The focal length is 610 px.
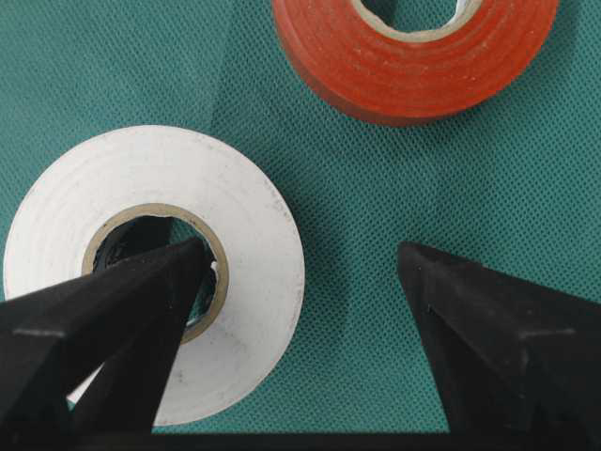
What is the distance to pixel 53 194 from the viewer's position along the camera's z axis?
152 millimetres

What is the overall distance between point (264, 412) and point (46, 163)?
9.3 centimetres

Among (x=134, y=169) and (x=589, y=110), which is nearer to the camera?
(x=134, y=169)

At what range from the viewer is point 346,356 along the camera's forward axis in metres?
0.174

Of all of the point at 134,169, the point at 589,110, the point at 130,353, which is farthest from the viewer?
the point at 589,110

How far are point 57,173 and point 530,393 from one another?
119 mm

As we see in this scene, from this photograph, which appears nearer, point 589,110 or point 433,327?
point 433,327

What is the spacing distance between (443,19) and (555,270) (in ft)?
0.255

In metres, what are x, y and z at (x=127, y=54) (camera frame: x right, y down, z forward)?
(-0.047, -0.050, 0.169)

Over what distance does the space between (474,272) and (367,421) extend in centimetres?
7.3

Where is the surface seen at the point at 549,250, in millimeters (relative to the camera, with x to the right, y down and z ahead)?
(72, 5, 174)

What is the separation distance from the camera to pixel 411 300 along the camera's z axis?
0.145 meters

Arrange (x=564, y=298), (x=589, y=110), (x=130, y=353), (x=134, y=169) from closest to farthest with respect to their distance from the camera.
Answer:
(x=564, y=298) < (x=130, y=353) < (x=134, y=169) < (x=589, y=110)

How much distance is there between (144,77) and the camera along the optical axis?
6.68 inches

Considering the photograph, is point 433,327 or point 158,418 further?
point 158,418

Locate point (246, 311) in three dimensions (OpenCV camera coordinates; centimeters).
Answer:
(-1.3, 2.0, 15.4)

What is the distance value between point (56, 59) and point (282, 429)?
0.399ft

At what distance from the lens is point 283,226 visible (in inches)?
6.03

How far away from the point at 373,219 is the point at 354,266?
1.4 cm

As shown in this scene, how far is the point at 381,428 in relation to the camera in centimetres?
17.4

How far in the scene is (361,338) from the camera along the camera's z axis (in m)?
0.173

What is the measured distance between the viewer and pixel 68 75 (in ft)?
0.555

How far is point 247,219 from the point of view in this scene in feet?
0.502
